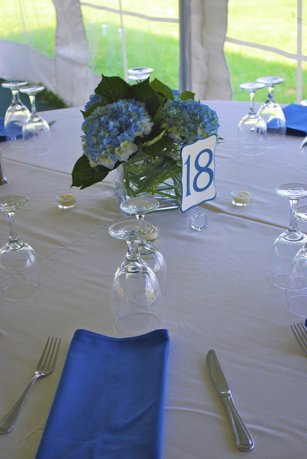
is the clear glass vase at pixel (x=151, y=178) over 0.08 m wide Answer: yes
How big is the upside-down wine glass at pixel (x=134, y=284) along its longest side? No need to be exact. Answer: 0.2 m
Width of the blue and white floral arrangement please. No need to be exact. Answer: 0.3 m
Report the point-to-point distance between the upside-down wine glass at pixel (x=134, y=284) and the blue and white floral arrangement at pixel (x=139, y=133). No need to be exact. Answer: 0.4 m
Compute the norm of the vector from the silver knife at pixel (x=228, y=403) to the hydrangea flower cluster at pixel (x=114, y=132). No need to be exact. Answer: 0.6 m
